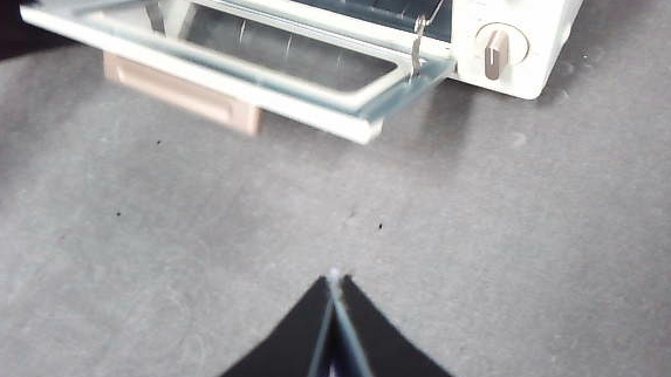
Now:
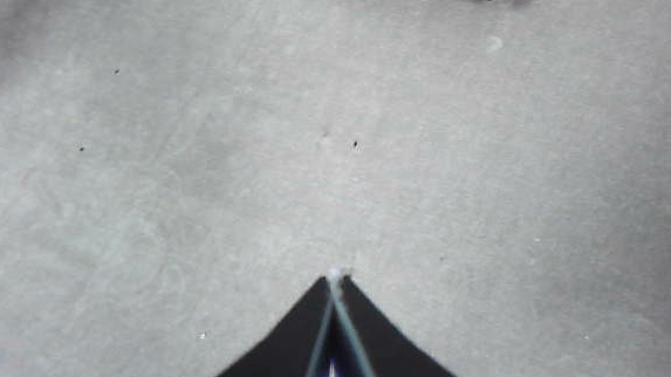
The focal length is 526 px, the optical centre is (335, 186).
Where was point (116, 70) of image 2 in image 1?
[158, 141]
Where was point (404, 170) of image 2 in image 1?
[427, 255]
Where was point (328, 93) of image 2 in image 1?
[357, 175]
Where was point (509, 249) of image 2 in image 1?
[530, 344]
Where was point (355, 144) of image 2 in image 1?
[380, 226]
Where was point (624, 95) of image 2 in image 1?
[645, 197]
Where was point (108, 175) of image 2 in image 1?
[141, 240]
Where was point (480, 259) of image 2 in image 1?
[500, 352]
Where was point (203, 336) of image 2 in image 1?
out of view
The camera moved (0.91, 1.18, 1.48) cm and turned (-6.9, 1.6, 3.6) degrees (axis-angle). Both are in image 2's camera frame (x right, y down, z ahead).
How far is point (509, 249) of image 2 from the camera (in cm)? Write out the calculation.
In image 1: (530, 344)
Lens distortion: small
With the camera's turn undone = (530, 344) rotated by (6.9, -1.6, -3.6) degrees = (516, 264)
Shift in y = 264 - 249 = 15 px
Pixels from centre = 264 - 186 = 78 px
Depth = (focal length * move down - pixels from centre * move ahead) / shift = (526 * 1.18 - 78 * 1.48) / 15 = (620.68 - 115.44) / 15 = 505.24 / 15 = 33.7 cm
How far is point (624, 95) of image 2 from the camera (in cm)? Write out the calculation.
In image 1: (645, 197)
Lens distortion: small
With the camera's turn undone = (645, 197) rotated by (6.9, -1.6, -3.6) degrees = (626, 115)
Shift in y = 115 - 95 = 20 px
Pixels from centre = 115 - 186 = -71 px
Depth = (focal length * move down - pixels from centre * move ahead) / shift = (526 * 1.18 - (-71) * 1.48) / 20 = (620.68 - (-105.08)) / 20 = 725.76 / 20 = 36.3 cm
